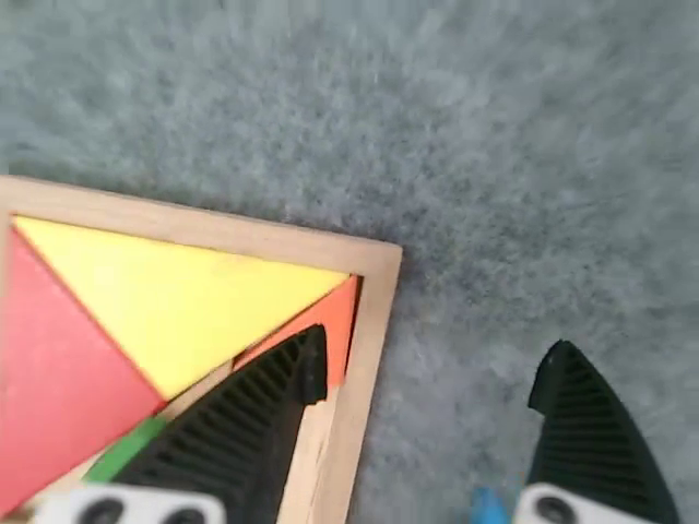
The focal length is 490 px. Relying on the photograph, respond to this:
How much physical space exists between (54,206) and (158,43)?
0.182 ft

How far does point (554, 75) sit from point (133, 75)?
0.126 metres

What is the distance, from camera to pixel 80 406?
0.150m

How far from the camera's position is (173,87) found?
145 millimetres

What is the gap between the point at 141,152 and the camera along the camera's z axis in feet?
0.483

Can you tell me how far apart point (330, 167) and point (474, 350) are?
0.078 m

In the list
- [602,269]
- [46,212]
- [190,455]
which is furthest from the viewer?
[602,269]

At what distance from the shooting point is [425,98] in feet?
0.494

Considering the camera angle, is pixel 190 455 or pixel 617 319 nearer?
pixel 190 455

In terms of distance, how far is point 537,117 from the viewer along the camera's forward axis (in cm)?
15.5

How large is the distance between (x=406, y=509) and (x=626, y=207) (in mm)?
129

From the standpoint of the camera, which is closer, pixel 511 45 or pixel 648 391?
pixel 511 45

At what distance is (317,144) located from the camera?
0.151 m

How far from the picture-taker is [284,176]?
0.152m

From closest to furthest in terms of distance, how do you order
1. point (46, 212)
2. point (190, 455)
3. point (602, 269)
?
1. point (190, 455)
2. point (46, 212)
3. point (602, 269)

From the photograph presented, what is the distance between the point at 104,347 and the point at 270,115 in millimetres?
85

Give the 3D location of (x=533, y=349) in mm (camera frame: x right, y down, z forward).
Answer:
(60, 30, 170)

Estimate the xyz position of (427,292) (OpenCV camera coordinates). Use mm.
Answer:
(22, 10, 163)

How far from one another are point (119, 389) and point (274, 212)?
7.1 centimetres

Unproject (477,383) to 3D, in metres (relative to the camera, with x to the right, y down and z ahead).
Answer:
(0.041, 0.042, 0.170)

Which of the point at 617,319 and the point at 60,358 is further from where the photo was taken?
the point at 617,319

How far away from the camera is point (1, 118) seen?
0.466 feet

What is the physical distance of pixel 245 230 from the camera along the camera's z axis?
0.145 meters
